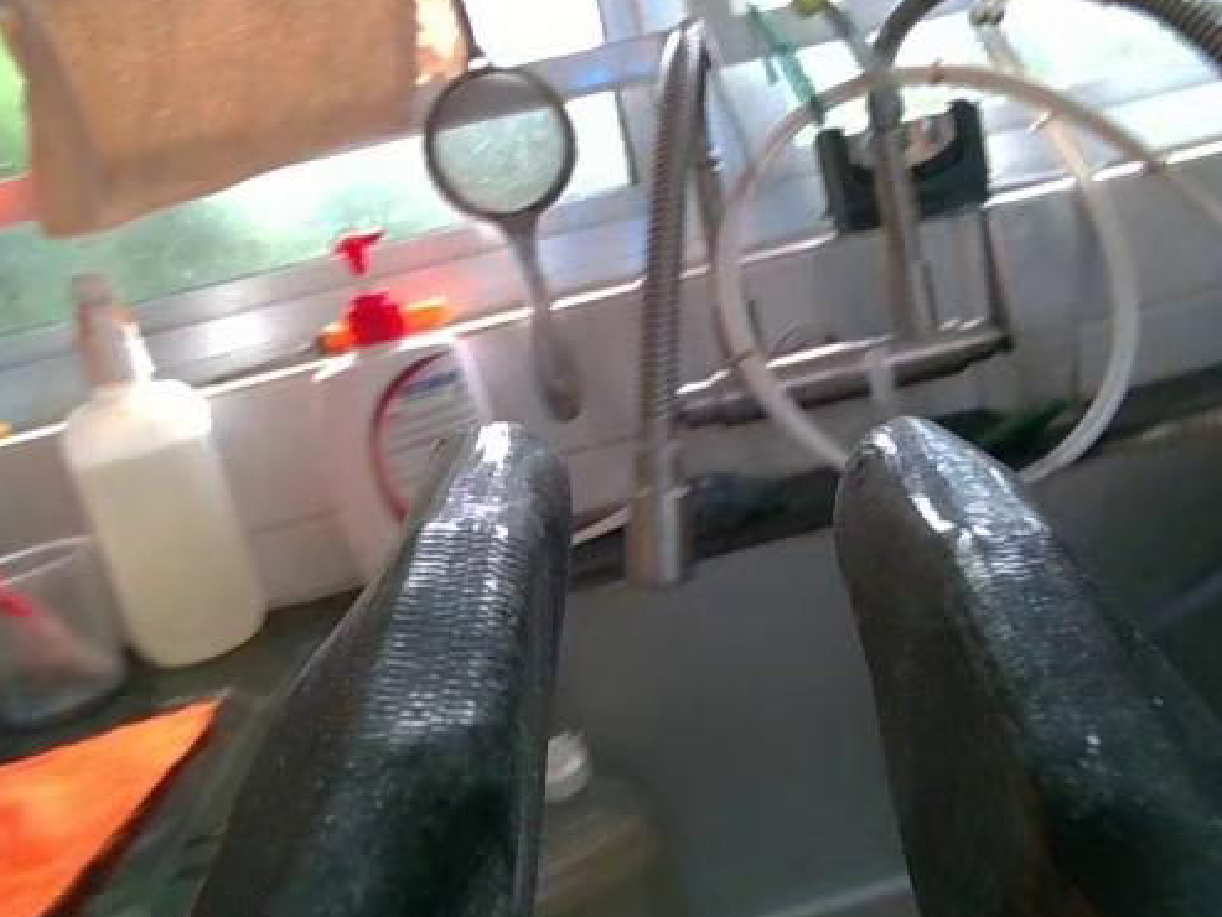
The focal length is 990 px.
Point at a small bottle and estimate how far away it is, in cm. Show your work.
Location: (145, 467)
Edges: (93, 277), (201, 661)
Size in pixels = sqrt((201 - 93)^2 + (661 - 277)^2) = 399 px
Real size ≈ 19.8 cm
Distance = focal length * real size / size in pixels = 990 * 19.8 / 399 = 49.1 cm
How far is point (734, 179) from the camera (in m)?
0.50
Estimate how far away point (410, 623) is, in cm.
6.5
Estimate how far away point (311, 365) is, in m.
0.55
